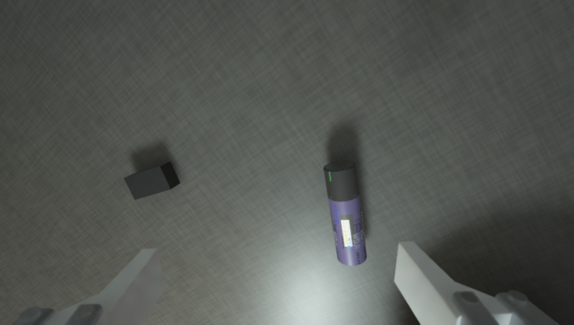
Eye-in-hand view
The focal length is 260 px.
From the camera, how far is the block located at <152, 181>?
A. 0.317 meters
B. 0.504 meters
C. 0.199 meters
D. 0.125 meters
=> C
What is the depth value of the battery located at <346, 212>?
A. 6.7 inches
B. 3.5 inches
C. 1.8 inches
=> A
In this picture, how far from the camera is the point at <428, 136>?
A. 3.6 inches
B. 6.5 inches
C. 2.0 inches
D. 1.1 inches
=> B
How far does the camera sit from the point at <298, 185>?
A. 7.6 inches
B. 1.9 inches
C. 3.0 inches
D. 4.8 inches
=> A
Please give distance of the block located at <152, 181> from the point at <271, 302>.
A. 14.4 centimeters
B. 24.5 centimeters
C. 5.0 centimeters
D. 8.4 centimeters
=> A
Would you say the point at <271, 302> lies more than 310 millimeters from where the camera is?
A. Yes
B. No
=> B
